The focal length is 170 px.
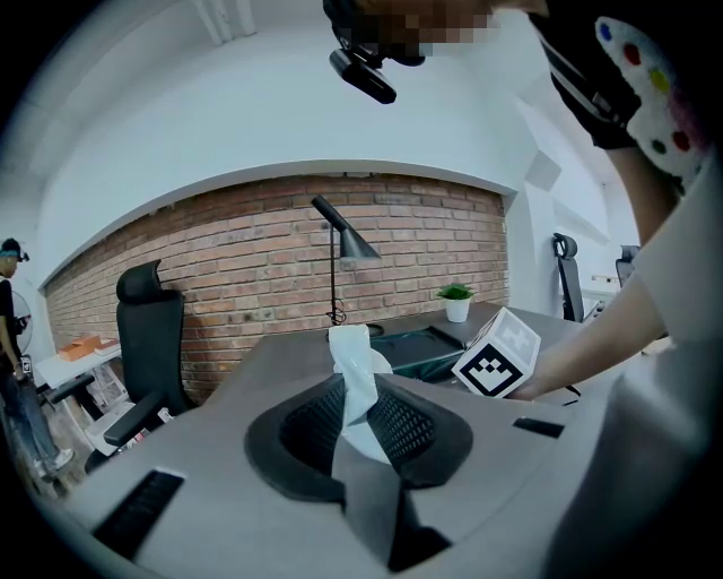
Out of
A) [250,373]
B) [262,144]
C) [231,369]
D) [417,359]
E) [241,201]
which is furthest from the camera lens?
[231,369]

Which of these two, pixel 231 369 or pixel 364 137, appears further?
pixel 231 369

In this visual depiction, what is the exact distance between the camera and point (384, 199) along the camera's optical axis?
0.747 meters

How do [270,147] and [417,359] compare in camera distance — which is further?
[270,147]

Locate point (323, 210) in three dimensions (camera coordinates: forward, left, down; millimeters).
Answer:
(547, 128, -270)

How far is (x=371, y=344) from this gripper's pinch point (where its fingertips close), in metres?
0.297

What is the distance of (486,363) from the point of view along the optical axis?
0.506ft

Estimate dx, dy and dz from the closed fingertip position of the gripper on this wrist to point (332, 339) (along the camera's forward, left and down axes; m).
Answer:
(0.001, 0.027, -0.019)

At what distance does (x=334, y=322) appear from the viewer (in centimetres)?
60.7

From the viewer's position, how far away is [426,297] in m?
0.836

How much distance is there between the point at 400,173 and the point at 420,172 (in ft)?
0.316

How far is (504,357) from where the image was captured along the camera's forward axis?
14.1cm

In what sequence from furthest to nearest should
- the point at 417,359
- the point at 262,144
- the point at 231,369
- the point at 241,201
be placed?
the point at 231,369 → the point at 241,201 → the point at 262,144 → the point at 417,359

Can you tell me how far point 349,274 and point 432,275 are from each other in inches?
16.57

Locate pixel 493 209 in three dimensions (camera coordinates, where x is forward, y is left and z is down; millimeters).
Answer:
(880, -853, -515)

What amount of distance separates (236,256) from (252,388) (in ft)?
1.882

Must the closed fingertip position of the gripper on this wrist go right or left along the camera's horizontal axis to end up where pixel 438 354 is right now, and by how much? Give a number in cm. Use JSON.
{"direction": "right", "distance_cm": 15.0}

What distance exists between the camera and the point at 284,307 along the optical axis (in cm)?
70.9

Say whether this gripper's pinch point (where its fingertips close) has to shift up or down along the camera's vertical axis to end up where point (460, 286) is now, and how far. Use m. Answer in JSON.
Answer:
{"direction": "up", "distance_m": 0.064}

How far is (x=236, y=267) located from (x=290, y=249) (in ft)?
0.859

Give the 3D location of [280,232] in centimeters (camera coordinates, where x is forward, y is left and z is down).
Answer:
(67.6, 34.7, -24.6)

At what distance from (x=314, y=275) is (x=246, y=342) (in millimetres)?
452

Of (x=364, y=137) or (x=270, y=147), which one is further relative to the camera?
(x=364, y=137)

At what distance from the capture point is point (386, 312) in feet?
2.631

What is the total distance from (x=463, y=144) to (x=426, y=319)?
0.934m

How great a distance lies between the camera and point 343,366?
104mm

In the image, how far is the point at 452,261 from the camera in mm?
847
